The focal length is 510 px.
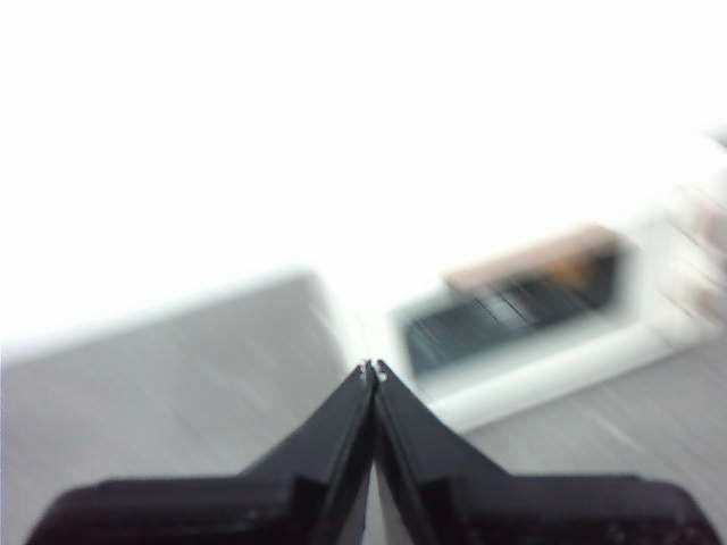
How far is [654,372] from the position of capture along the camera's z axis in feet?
1.687

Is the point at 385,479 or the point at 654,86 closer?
the point at 385,479

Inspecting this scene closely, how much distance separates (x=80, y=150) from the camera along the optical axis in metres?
0.650

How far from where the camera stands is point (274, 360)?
62.8 centimetres

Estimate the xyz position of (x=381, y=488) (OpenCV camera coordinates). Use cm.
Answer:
(0.2, 4.8, 11.4)

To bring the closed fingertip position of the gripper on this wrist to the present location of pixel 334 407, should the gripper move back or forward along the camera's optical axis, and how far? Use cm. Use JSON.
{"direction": "back", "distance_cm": 2.1}

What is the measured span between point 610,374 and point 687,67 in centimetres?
62.9

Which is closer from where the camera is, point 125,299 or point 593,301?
point 593,301

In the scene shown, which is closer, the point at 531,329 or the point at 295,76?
the point at 531,329

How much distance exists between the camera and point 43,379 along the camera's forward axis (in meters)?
0.682

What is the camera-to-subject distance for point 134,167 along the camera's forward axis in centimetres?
67.7

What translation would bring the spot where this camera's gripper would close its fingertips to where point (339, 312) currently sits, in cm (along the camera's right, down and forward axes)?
(-2.7, 0.1, 27.8)

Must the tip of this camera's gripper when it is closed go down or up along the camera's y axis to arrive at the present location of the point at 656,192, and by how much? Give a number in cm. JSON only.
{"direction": "up", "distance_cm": 9.7}

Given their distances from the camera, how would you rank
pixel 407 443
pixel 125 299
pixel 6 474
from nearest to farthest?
pixel 407 443 → pixel 6 474 → pixel 125 299

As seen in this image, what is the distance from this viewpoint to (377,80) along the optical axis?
721 mm

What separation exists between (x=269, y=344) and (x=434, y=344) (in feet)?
0.925

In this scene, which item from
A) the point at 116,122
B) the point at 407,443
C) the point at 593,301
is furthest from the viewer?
the point at 116,122

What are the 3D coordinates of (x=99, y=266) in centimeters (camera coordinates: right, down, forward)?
(-38.0, -1.0, 72.3)

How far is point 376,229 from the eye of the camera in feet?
1.404

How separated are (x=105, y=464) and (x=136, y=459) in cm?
3.4

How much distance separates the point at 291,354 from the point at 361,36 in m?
0.426

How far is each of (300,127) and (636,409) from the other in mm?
531

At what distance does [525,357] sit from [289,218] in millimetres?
424

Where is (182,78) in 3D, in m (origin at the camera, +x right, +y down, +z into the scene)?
(-0.236, -0.242, 0.644)

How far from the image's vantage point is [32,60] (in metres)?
0.591

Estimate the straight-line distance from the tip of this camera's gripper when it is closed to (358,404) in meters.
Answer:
0.020

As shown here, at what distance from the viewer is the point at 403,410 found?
101 mm
